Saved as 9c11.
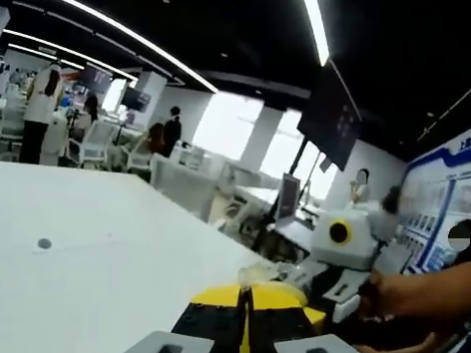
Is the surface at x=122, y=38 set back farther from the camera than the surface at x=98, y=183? yes
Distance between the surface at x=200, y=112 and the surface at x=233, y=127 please 1.06 meters
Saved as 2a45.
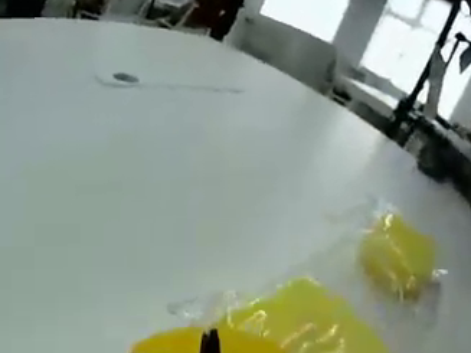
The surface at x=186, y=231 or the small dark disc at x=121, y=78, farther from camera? the small dark disc at x=121, y=78
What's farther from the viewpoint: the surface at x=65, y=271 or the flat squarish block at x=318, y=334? the surface at x=65, y=271
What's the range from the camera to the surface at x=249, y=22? 1.12 meters
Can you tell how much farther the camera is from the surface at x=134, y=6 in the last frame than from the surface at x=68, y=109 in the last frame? 1.93 meters
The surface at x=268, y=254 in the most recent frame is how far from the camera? 0.22 meters
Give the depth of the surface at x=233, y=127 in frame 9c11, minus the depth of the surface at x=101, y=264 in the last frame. 4.92 meters
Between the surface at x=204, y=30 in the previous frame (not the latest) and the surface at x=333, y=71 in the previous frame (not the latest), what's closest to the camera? the surface at x=333, y=71 in the previous frame (not the latest)
